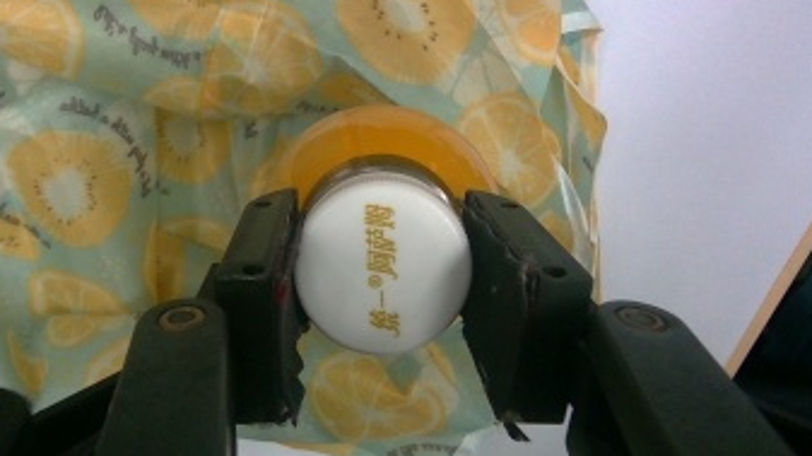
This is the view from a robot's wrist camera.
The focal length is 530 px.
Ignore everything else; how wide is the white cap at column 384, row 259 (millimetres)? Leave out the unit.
30
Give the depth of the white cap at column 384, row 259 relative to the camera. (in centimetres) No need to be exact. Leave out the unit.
9
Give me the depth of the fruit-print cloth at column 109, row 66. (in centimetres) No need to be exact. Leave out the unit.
18
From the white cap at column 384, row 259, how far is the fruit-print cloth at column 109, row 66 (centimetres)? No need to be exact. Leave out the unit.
13
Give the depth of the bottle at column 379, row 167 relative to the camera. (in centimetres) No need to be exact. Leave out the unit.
10
